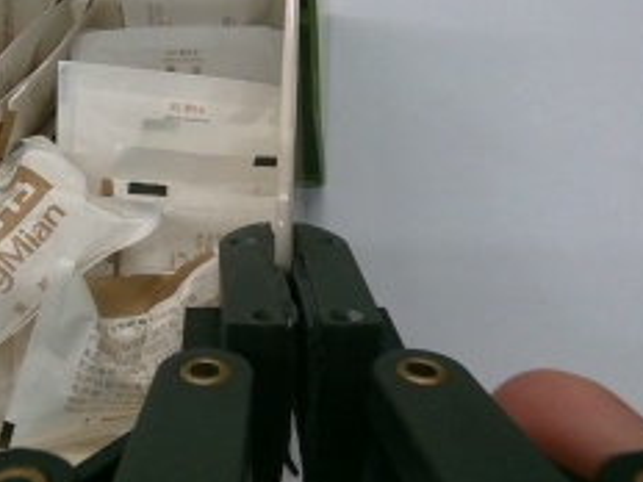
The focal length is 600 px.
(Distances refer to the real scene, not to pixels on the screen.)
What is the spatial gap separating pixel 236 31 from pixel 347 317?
13.2cm

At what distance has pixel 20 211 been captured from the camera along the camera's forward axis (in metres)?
0.134

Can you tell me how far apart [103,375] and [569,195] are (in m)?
0.184

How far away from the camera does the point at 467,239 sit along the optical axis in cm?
22.2

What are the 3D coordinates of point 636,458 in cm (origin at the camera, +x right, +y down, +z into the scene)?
(3.0, 2.1, 6.4)

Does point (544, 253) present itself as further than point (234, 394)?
Yes

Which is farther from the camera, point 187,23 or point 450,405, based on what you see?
point 187,23

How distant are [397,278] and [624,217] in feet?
0.268

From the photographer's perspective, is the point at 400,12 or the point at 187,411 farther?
the point at 400,12

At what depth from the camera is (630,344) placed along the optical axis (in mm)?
196

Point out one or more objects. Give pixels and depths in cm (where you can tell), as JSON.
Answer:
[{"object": "drawer", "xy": [286, 73]}, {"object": "sachets", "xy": [4, 239], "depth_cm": 13.6}]

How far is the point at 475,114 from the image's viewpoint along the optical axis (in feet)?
0.851

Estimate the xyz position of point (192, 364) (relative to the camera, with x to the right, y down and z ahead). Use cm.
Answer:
(-1.6, 1.5, 7.1)

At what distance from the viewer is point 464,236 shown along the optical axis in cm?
22.2

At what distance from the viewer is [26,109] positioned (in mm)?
167

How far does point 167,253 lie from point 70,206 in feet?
0.083

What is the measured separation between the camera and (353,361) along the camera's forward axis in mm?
79

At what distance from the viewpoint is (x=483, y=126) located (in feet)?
0.839
